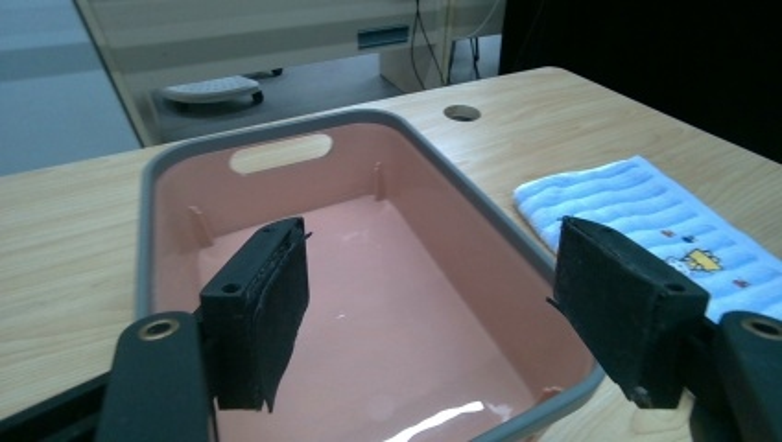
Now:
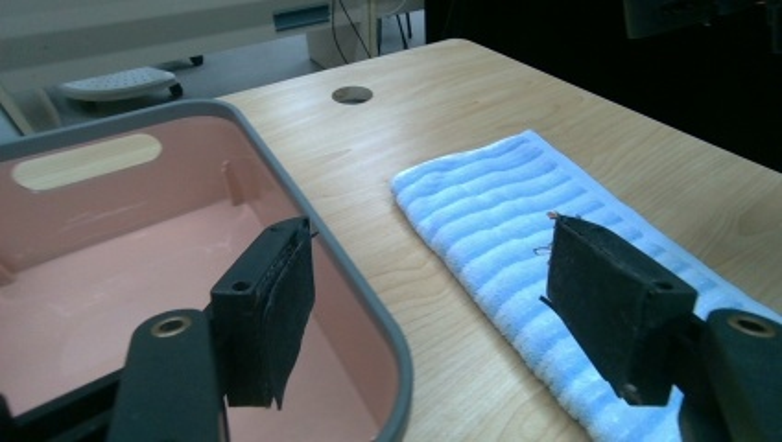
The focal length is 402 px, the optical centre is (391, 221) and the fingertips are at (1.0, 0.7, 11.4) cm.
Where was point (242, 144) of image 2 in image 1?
[405, 149]
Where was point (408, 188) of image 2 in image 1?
[531, 199]
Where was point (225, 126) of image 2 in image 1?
[389, 132]
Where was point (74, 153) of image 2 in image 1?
[272, 146]
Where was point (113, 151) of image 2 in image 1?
[296, 146]
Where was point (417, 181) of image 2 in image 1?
[539, 193]
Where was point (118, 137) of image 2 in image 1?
[305, 135]
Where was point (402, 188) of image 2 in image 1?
[526, 198]
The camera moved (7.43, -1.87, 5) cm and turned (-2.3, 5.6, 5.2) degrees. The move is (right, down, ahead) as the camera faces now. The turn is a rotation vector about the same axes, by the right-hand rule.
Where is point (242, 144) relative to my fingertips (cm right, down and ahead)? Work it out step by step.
In image 1: (405, 149)
Lens distortion: small
Without the rotation = (405, 149) rotated by (2.3, -5.6, -5.2) degrees = (358, 133)
Disparity in x = 358 - 242 = 116 px
Pixels from centre = 358 - 391 = -33 px
Depth = (focal length * move right - pixels from centre * move ahead) / disparity = (402 * 7.43 - (-33) * 5) / 116 = (2986.86 - (-165)) / 116 = 3151.86 / 116 = 27.2 cm
Right of the camera = (x - centre x) * depth / focal length = (242 - 391) * 27.2 / 402 = -10.1 cm
Down from the camera = (y - centre y) * depth / focal length = (144 - 221) * 27.2 / 402 = -5.2 cm
Offset = (right, down, depth) - fingertips = (-10.1, -5.2, 27.2) - (1.0, 0.7, 11.4) = (-11.1, -5.9, 15.8) cm
Would the fingertips close on that exact spot? no
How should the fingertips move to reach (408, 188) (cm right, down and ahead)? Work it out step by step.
In image 1: (531, 199)
Lens distortion: small
Without the rotation = (531, 199) rotated by (2.3, -5.6, -5.2) degrees = (486, 173)
Disparity in x = 486 - 408 = 78 px
Pixels from centre = 486 - 391 = 95 px
Depth = (focal length * move right - pixels from centre * move ahead) / disparity = (402 * 7.43 - 95 * 5) / 78 = (2986.86 - 475) / 78 = 2511.86 / 78 = 32.2 cm
Right of the camera = (x - centre x) * depth / focal length = (408 - 391) * 32.2 / 402 = 1.4 cm
Down from the camera = (y - centre y) * depth / focal length = (188 - 221) * 32.2 / 402 = -2.6 cm
Offset = (right, down, depth) - fingertips = (1.4, -2.6, 32.2) - (1.0, 0.7, 11.4) = (0.4, -3.3, 20.8) cm
Would the fingertips close on that exact spot? no
